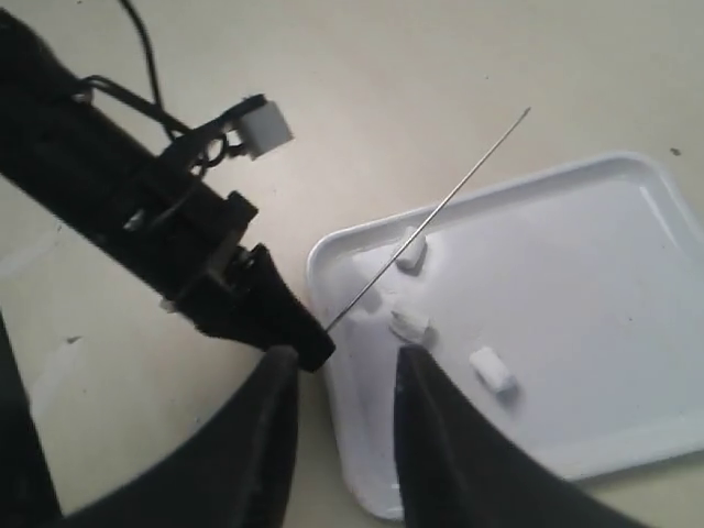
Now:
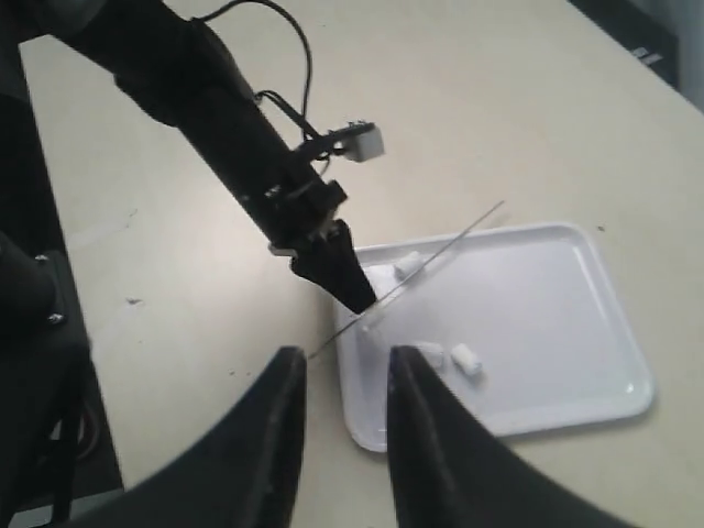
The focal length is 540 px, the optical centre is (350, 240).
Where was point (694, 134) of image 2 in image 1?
out of view
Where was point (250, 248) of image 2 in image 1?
hidden
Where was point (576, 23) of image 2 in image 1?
out of view
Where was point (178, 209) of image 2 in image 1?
hidden
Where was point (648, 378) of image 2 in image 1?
out of view
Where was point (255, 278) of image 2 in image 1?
hidden
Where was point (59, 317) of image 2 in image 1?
out of view
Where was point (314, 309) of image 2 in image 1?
hidden
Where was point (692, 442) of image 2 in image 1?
out of view
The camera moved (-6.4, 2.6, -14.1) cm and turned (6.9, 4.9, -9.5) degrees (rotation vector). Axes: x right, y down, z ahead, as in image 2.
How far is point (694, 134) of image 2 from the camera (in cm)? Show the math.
Same point in image 1: out of view, so can't triangulate
Depth by eye ≈ 62.1 cm
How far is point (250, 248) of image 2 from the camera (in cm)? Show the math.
Same point in image 1: hidden, so can't triangulate
Depth by eye ≈ 57.1 cm
